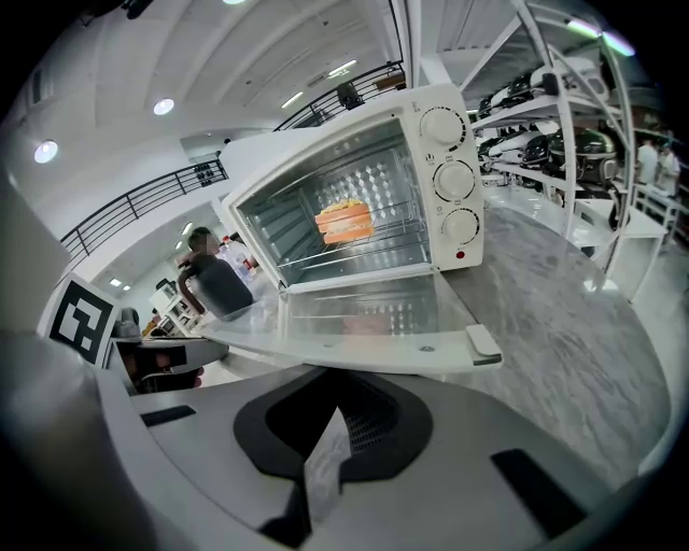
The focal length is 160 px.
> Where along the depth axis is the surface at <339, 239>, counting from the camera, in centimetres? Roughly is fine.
31 cm
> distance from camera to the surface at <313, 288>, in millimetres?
343 mm
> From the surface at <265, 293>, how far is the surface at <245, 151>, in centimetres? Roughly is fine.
491 cm
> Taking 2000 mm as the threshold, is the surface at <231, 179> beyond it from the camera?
Yes
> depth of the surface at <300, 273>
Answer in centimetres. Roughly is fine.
41 cm
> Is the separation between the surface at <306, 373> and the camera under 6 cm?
No
